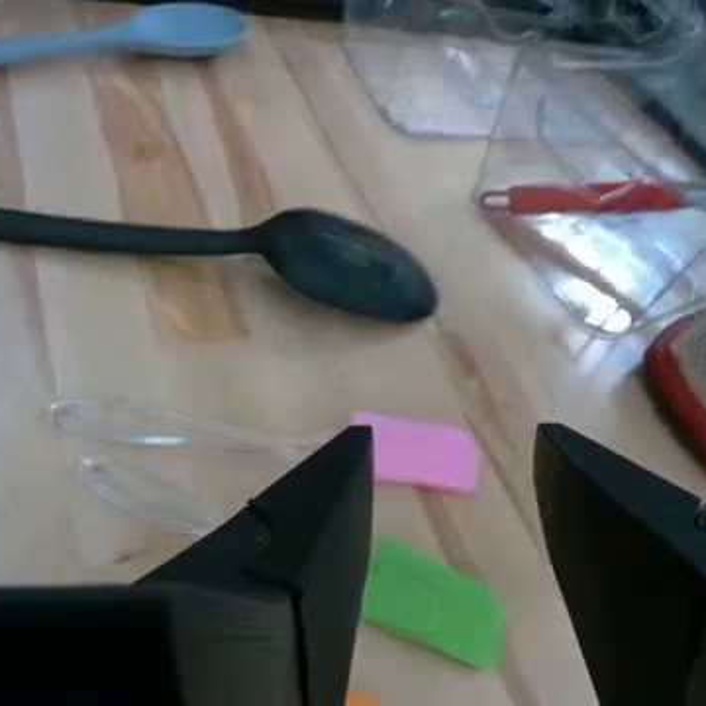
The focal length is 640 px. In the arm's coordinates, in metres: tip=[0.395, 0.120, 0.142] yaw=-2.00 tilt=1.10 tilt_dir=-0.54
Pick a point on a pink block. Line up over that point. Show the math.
Pink block: at (416, 455)
Going straight down, the gripper lands at: (341, 690)
Error right in the image: about 0.026 m
Error up in the image: about 0.099 m
Image right, in the arm's axes = (cos(yaw), sin(yaw)) = (cos(-2.00), sin(-2.00)) = (-0.416, -0.909)
Image up, in the arm's axes = (-sin(yaw), cos(yaw)) = (0.909, -0.416)
Move = error right * image right + error up * image up = 0.026 * (-0.416, -0.909) + 0.099 * (0.909, -0.416) = (0.079, -0.065) m
New position = tip + move = (0.395, 0.120) + (0.079, -0.065) = (0.474, 0.055) m
Distance to move = sqrt(0.079^2 + (-0.065)^2) = 0.102 m
Lined up before moving (within 0.02 m)? 0.102 >= 0.02, so no
